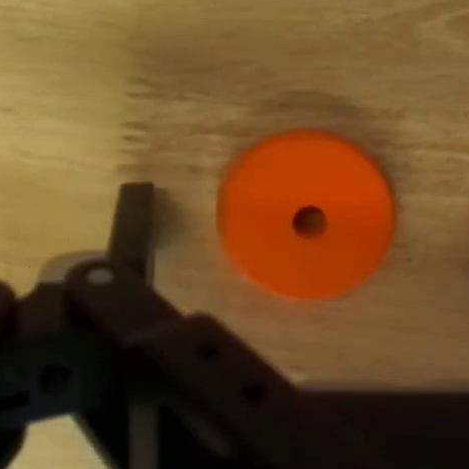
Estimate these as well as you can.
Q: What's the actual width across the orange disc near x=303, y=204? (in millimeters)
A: 37mm
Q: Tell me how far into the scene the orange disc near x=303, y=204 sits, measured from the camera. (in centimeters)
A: 15.7cm
